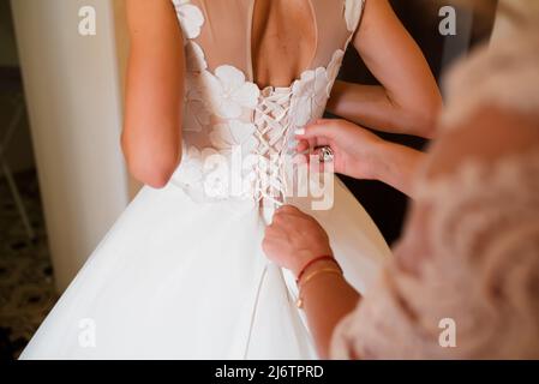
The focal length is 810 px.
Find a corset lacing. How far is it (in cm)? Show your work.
Pixel: (271, 144)
Endpoints: (269, 202), (274, 89)
Size in pixels = sqrt((274 - 269)^2 + (202 - 89)^2) = 113 px
Physical size: about 16.1 cm
Distance from the camera = focal length * physical size / size in pixels = 810 * 16.1 / 113 = 115.4 cm
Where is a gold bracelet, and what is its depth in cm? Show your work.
Pixel: (310, 277)
Endpoints: (295, 301), (339, 268)
Size in pixels = sqrt((339 - 295)^2 + (301 - 268)^2) = 55 px
Physical size: about 6.6 cm
Distance from the camera = focal length * physical size / size in pixels = 810 * 6.6 / 55 = 97.2 cm
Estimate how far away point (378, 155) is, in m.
1.144
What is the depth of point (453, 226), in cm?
68.7
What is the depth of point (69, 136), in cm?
161.9
